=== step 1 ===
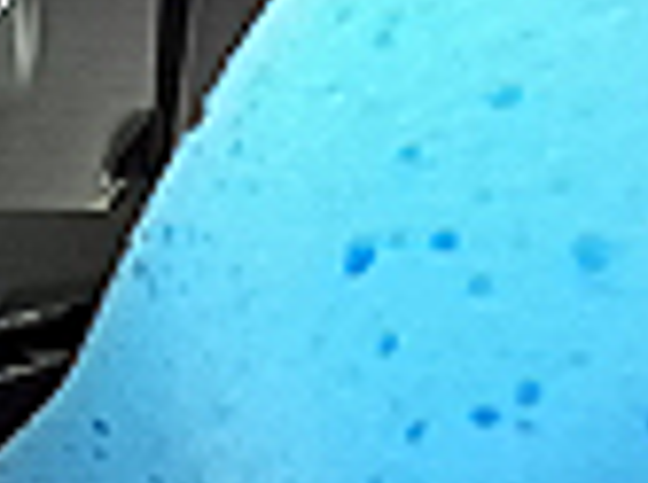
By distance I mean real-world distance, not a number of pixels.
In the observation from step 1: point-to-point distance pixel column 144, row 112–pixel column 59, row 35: 0.119 m
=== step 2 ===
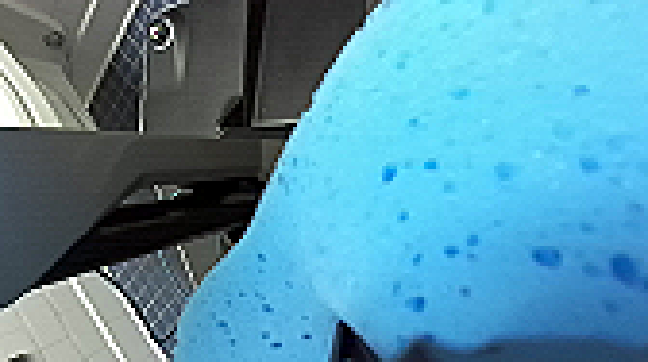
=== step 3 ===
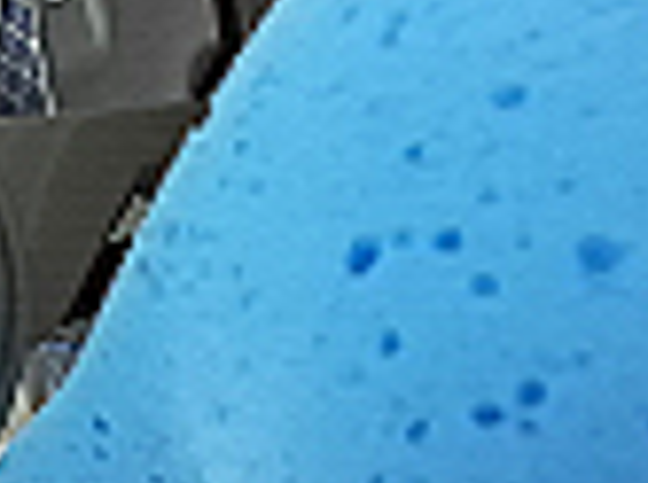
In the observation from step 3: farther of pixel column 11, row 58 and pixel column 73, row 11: Pixel column 11, row 58
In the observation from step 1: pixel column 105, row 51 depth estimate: 0.527 m
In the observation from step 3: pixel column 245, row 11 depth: 0.599 m
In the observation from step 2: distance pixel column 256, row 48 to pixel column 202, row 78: 0.102 m
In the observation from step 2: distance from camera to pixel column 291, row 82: 0.513 m
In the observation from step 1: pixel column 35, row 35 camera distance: 0.555 m
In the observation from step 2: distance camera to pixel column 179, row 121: 0.565 m
